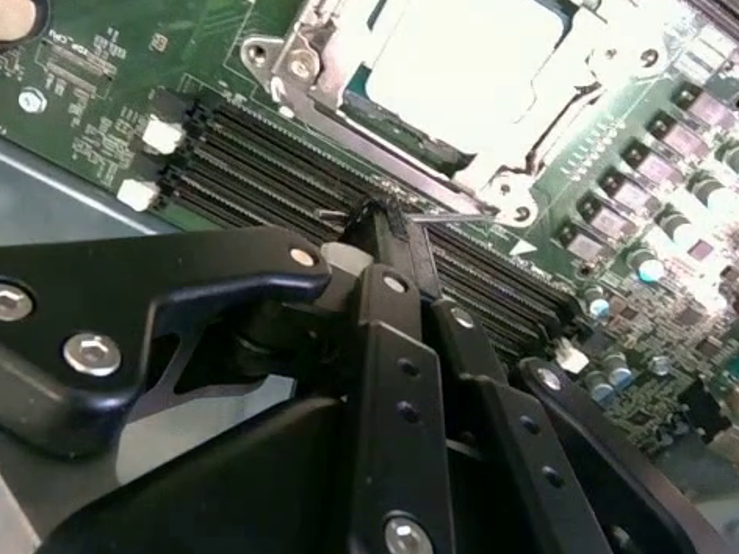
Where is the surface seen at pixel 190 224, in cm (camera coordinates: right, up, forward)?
(-5.9, 1.7, 20.1)

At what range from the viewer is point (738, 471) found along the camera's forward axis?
0.222 metres

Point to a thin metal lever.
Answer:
[448,218]

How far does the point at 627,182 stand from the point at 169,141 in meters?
0.134

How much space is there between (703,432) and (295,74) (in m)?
0.186

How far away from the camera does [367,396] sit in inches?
3.33

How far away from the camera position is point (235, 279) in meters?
0.100

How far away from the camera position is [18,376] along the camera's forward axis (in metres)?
0.066

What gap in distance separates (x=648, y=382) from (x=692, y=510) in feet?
0.479

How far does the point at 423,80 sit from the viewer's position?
172mm

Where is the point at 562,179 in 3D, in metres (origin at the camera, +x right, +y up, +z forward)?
(0.060, 0.030, 0.195)

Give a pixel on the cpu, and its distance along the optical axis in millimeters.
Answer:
[470, 43], 167 millimeters

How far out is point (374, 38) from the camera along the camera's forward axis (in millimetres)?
167

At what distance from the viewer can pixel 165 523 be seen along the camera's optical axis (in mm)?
62

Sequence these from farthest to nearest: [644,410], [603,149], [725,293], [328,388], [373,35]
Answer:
[644,410] > [725,293] > [603,149] > [373,35] > [328,388]

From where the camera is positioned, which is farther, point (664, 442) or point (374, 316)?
point (664, 442)

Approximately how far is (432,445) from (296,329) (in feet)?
0.127

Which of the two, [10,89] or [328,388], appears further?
[10,89]

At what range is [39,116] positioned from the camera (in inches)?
7.25
